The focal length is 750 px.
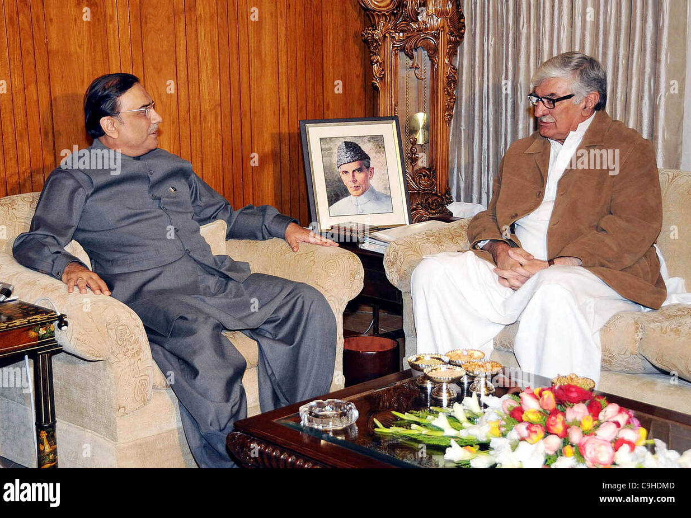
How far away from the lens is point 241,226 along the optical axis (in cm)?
294

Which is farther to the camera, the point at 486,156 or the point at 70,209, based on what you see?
the point at 486,156

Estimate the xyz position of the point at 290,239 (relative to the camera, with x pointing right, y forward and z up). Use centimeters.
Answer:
(-21, 287, 8)

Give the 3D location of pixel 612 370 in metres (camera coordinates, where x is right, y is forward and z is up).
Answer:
(0.89, 2.51, -0.37)

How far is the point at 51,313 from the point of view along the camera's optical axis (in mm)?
2044

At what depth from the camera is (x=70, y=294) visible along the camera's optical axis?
2.19 metres

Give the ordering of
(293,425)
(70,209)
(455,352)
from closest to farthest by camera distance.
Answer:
(293,425) < (455,352) < (70,209)

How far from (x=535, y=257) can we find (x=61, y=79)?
2.01 meters

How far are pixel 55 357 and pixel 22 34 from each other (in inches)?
52.1

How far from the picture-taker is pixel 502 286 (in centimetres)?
281

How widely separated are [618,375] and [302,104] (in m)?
2.20

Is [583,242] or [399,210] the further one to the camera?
[399,210]

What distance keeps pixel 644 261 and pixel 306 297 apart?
1.22 meters

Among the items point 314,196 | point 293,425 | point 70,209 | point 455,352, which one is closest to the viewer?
point 293,425

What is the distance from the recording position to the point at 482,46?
159 inches

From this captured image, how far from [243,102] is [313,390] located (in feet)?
5.51

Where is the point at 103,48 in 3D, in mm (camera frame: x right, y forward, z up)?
(-1007, 3128, 875)

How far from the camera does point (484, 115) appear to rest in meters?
4.08

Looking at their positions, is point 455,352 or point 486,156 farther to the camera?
point 486,156

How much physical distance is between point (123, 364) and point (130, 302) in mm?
426

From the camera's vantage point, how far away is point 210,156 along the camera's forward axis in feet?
11.8

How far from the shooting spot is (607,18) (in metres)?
3.47

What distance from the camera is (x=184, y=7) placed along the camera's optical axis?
3379 millimetres
